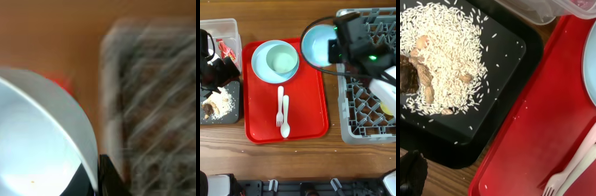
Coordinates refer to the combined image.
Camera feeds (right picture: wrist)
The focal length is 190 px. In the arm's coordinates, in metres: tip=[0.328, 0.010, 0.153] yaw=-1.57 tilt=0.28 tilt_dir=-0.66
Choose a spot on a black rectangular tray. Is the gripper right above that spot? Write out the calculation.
Black rectangular tray: at (504, 75)
Spot straight below the gripper: (494, 90)
Offset right in the image ≈ 0.013 m
Offset up in the image ≈ 0.019 m
Image right, in the arm's axes = (cos(yaw), sin(yaw)) = (cos(-1.57), sin(-1.57)) = (0.001, -1.000)
Image up, in the arm's axes = (-sin(yaw), cos(yaw)) = (1.000, 0.001)
Move = offset right * image right + offset up * image up = 0.013 * (0.001, -1.000) + 0.019 * (1.000, 0.001) = (0.019, -0.013) m
Goal = tip + move = (0.328, 0.010) + (0.019, -0.013) = (0.347, -0.003) m
Distance to move = sqrt(0.019^2 + (-0.013)^2) = 0.023 m
Lined up (within 0.02 m)? 0.023 >= 0.02, so no
